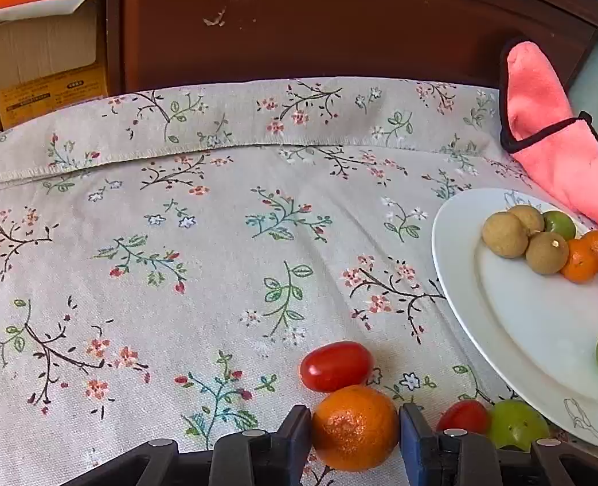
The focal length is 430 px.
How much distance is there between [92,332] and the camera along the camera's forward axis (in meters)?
0.180

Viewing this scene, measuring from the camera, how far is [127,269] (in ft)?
0.672

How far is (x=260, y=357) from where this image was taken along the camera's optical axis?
184mm

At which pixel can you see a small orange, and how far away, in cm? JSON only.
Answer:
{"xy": [355, 427], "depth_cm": 12.7}

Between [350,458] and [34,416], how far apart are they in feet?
0.441

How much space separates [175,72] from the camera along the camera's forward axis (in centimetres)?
28.5

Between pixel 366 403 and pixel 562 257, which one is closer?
pixel 366 403

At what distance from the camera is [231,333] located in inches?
7.50

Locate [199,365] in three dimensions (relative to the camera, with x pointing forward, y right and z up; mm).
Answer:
(177, -44, -51)

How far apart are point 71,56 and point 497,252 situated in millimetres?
406

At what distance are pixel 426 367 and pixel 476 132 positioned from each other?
24.1cm

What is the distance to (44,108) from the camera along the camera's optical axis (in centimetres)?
38.7

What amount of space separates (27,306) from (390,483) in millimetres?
189

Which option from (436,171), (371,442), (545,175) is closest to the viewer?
(371,442)

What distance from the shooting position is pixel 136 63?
272mm

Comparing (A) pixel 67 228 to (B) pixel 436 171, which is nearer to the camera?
(A) pixel 67 228

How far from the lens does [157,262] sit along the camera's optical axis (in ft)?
0.689

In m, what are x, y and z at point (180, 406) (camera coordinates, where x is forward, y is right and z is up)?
(0.162, -0.050, -0.065)
